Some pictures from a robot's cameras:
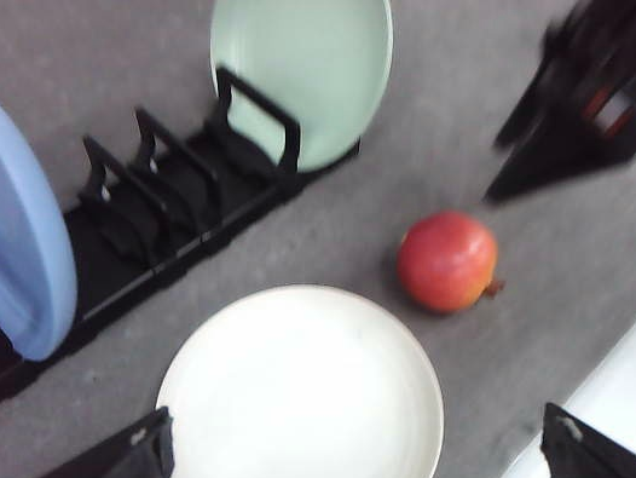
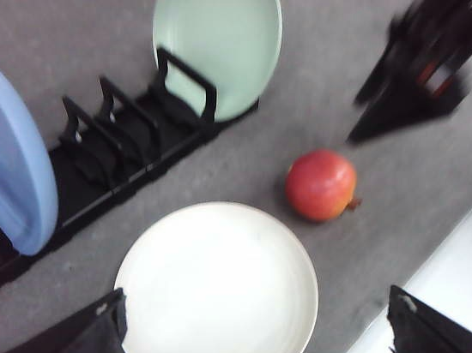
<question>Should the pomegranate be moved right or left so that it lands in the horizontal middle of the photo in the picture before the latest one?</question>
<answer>left</answer>
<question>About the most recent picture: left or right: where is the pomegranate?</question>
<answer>right</answer>
